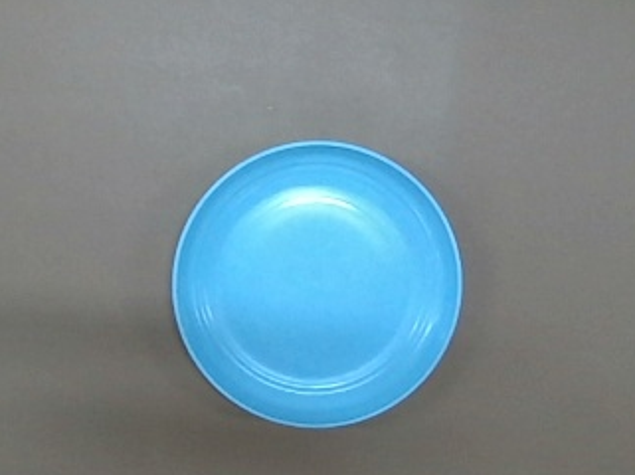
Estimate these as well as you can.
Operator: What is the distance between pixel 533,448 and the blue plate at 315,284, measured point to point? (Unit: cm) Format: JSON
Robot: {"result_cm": 20}
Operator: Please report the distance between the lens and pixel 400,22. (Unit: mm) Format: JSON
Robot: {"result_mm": 539}
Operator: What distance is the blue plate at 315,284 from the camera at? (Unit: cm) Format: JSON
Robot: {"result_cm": 54}
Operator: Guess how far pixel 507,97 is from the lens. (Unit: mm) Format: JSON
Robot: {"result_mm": 552}
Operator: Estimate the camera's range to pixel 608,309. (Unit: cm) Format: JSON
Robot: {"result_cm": 57}
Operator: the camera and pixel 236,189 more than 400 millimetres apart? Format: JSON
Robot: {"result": true}
